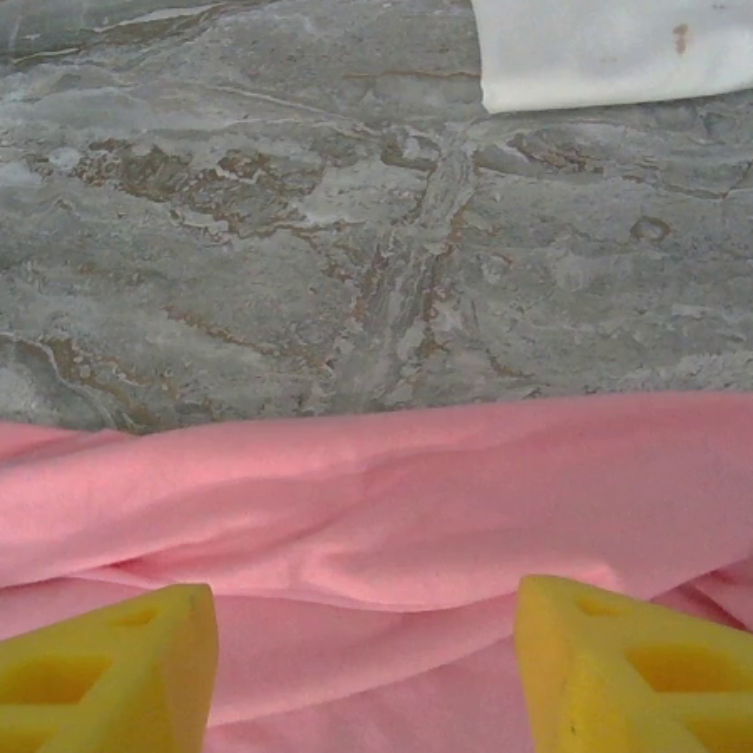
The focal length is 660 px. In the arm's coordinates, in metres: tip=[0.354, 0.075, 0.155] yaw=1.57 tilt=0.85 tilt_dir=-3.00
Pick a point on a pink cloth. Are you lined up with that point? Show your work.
Pink cloth: pixel (373, 497)
Spot straight below the gripper: (429, 624)
Gap right in the image ≈ -0.017 m
Gap up in the image ≈ 0.041 m
Image right, in the arm's axes = (cos(yaw), sin(yaw)) = (cos(1.57), sin(1.57)) = (0.001, 1.000)
Image up, in the arm's axes = (-sin(yaw), cos(yaw)) = (-1.000, 0.001)
Move = gap right * image right + gap up * image up = -0.017 * (0.001, 1.000) + 0.041 * (-1.000, 0.001) = (-0.041, -0.017) m
Goal = tip + move = (0.354, 0.075) + (-0.041, -0.017) = (0.313, 0.058) m
Distance to move = sqrt((-0.041)^2 + (-0.017)^2) = 0.044 m
Lined up (within 0.02 m)? 0.044 >= 0.02, so no
